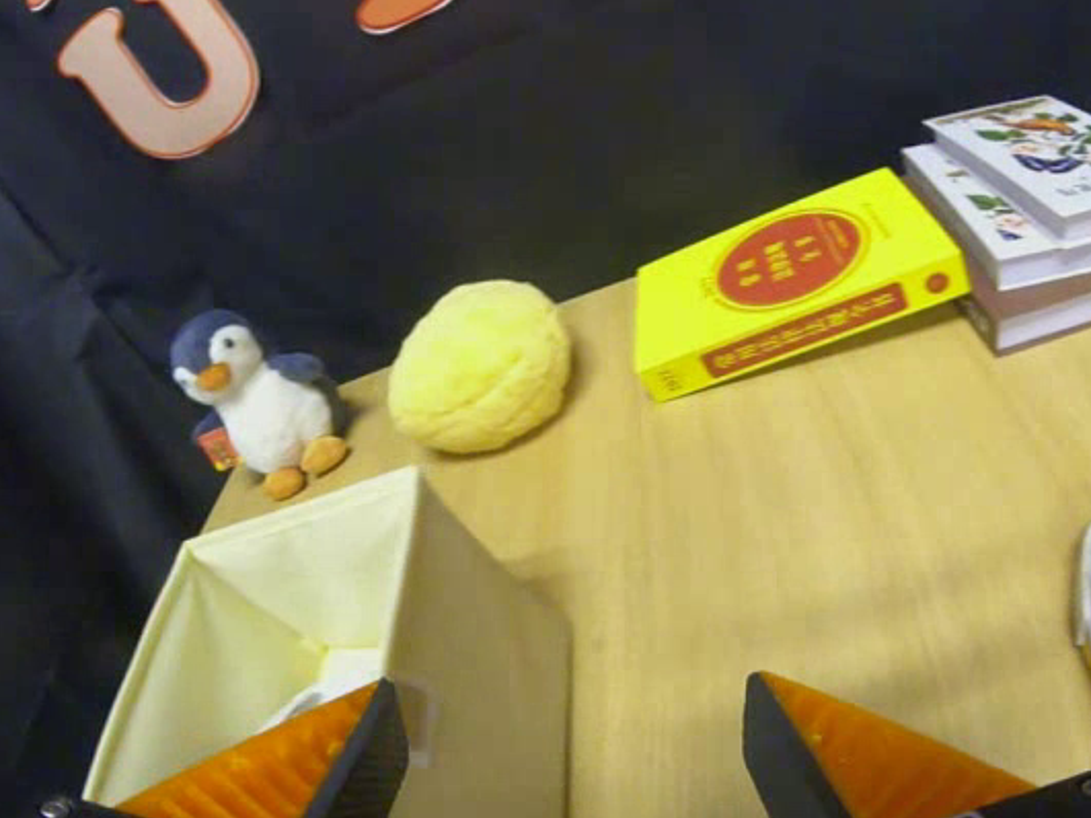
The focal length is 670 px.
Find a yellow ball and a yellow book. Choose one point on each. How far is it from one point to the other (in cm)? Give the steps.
Yellow ball: at (481, 364), depth ≈ 51.4 cm
Yellow book: at (800, 278), depth ≈ 47.6 cm
Gap in the image plane ≈ 25.1 cm
Depth gap = 51.4 - 47.6 = 3.8 cm
Distance = sqrt(gap in the image plane^2 + depth gap^2) = sqrt(25.1^2 + 3.8^2) = 25.4 cm
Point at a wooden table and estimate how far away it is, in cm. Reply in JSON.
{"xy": [872, 514], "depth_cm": 36.1}
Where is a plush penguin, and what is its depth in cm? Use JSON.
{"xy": [255, 401], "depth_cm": 63.1}
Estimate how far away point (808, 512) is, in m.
0.38
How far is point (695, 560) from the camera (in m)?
0.39
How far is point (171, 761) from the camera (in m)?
0.28
